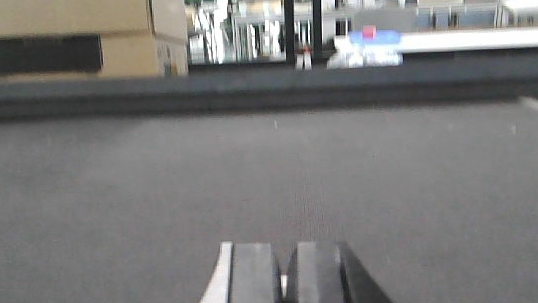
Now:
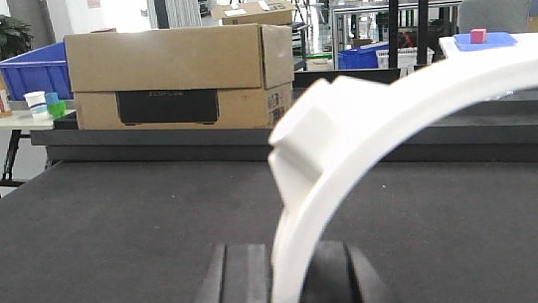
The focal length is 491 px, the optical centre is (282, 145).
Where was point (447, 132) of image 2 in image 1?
[337, 74]
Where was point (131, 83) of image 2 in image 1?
[2, 29]
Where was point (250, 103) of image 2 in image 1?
[137, 51]
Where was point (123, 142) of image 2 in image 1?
out of view
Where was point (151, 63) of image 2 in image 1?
[25, 7]
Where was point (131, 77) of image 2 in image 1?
[2, 23]
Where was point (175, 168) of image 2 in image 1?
[53, 122]
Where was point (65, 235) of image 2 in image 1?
out of view
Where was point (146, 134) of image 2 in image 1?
[19, 85]
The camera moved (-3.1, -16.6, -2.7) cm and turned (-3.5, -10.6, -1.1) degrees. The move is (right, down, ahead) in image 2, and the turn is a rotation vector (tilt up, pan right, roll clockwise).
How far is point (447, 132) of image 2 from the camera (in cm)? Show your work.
Match in image 1: (337, 74)
Lens distortion: small
Without the rotation = (337, 74) rotated by (3.5, 10.6, 1.1) degrees = (435, 42)
Disparity in y = 42 - 132 = -90 px
Pixels from centre = 42 - 145 = -103 px
Depth = (focal length * move down - pixels from centre * move ahead) / disparity = (491 * (-16.6) - (-103) * (-2.7)) / (-90) = (-8150.6 - 278.1) / (-90) = -8428.7 / (-90) = 93.7 cm
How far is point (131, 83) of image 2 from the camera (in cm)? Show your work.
Match in image 1: (2, 29)
Lens distortion: small
Without the rotation = (2, 29) rotated by (3.5, 10.6, 1.1) degrees = (111, 3)
Disparity in y = 3 - 83 = -80 px
Pixels from centre = 3 - 145 = -142 px
Depth = (focal length * move down - pixels from centre * move ahead) / disparity = (491 * (-16.6) - (-142) * (-2.7)) / (-80) = (-8150.6 - 383.4) / (-80) = -8534 / (-80) = 106.7 cm
